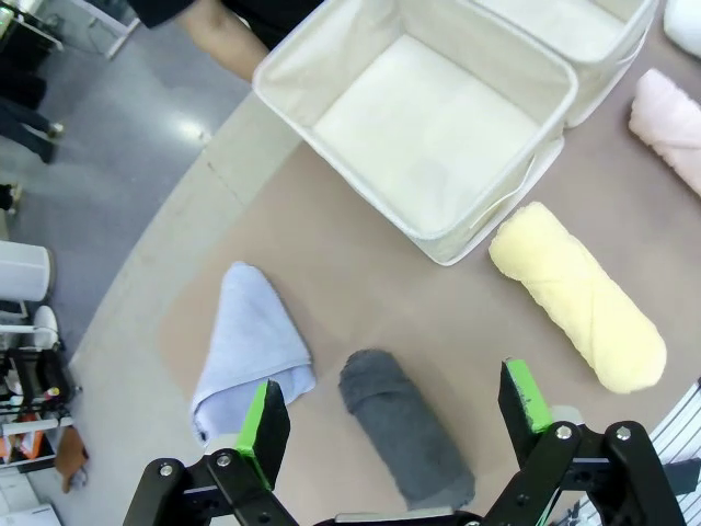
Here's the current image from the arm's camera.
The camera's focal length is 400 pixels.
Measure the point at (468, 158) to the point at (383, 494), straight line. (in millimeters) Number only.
431
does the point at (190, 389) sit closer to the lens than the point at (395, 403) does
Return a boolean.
False
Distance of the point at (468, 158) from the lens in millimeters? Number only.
446
